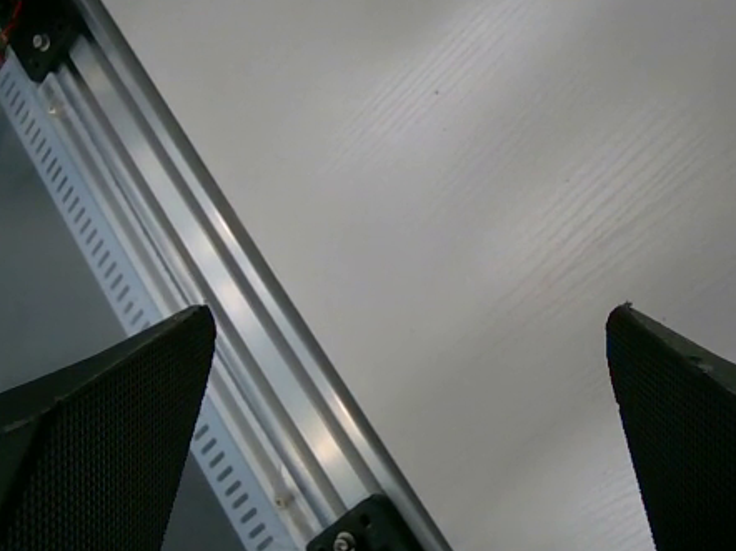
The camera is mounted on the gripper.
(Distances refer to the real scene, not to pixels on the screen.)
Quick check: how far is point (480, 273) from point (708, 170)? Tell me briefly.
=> Approximately 123 mm.
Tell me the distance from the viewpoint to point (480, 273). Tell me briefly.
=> Roughly 344 mm from the viewpoint.
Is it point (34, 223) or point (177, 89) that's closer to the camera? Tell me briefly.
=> It looks like point (177, 89) is nearer.
